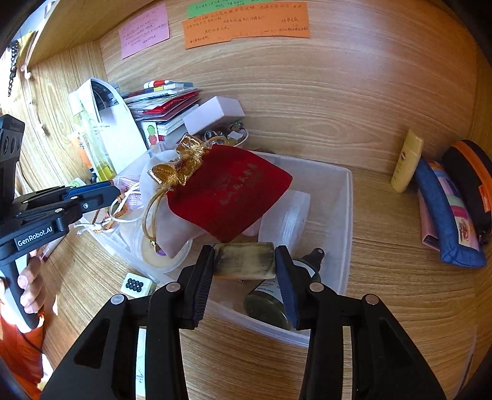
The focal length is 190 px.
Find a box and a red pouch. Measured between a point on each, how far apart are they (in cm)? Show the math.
Box: at (217, 111), depth ≈ 24.1 cm
Red pouch: at (234, 186), depth ≈ 12.8 cm
Gap across the image ≈ 12.1 cm
Depth gap = 24.1 − 12.8 = 11.3 cm
Straight-line distance = √(gap across the image² + depth gap²) = √(12.1² + 11.3²) = 16.6 cm
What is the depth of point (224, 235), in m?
0.114
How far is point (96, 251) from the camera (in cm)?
21.1
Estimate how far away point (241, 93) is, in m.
0.276
